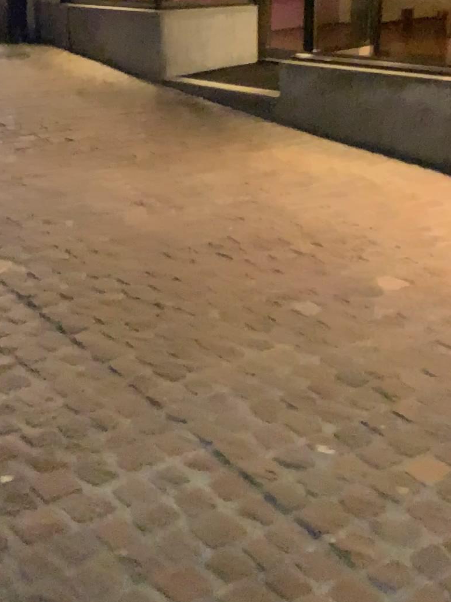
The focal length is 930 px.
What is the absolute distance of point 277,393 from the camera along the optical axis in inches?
101

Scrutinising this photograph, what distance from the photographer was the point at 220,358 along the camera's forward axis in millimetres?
2742

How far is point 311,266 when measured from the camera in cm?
342

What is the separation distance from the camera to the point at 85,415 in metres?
2.43

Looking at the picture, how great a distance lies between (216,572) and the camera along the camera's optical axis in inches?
75.5

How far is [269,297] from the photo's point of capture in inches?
124

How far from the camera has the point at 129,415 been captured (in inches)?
96.3

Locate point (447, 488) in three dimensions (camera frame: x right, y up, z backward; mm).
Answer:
(530, -449, -2211)

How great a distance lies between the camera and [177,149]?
4.73 m

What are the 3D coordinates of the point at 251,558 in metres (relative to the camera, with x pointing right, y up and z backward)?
(0.05, -0.55, -1.96)

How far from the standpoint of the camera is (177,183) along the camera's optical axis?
423cm
